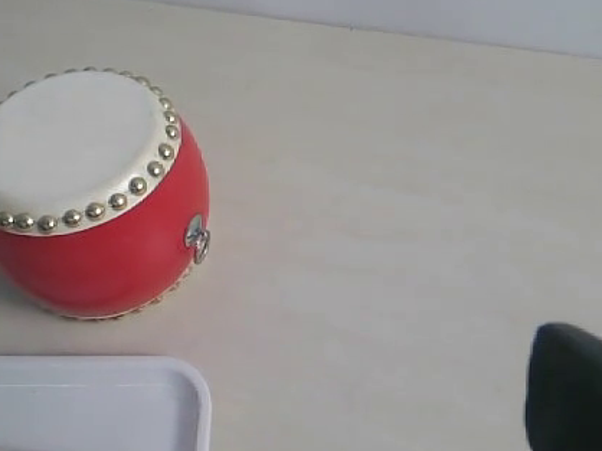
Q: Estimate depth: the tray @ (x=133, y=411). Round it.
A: It's 0.39 metres away.
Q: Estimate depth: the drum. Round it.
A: It's 0.37 metres away.
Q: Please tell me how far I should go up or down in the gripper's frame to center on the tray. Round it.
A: About 0.18 metres down.
